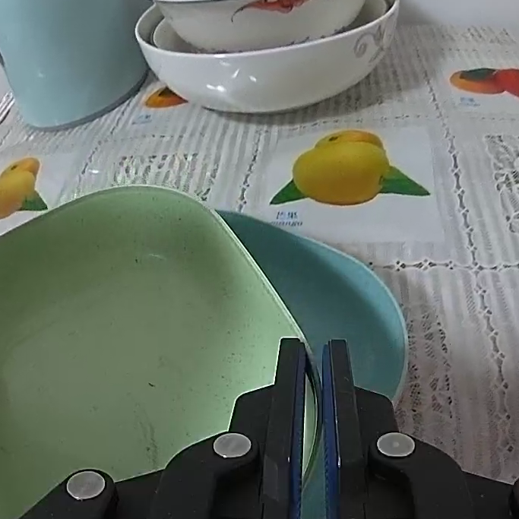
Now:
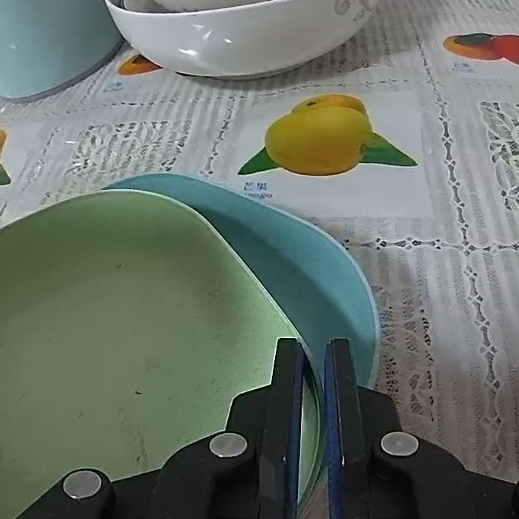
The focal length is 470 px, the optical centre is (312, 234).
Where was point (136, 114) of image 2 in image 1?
[167, 146]
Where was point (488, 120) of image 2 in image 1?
[492, 152]
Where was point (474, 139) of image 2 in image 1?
[480, 169]
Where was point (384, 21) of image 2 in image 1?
[394, 58]
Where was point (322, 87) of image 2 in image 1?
[341, 122]
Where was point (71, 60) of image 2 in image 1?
[99, 92]
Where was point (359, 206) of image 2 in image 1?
[380, 232]
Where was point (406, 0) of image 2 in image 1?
[413, 36]
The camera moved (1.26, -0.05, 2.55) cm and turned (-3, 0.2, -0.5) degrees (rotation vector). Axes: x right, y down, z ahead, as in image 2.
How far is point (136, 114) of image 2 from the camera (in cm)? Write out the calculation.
Match in image 1: (167, 146)
Lens distortion: too large to triangulate
Depth by eye ≈ 28.3 cm
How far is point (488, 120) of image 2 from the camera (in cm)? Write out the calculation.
Match in image 1: (492, 152)
Lens distortion: too large to triangulate
Depth by eye ≈ 25.3 cm
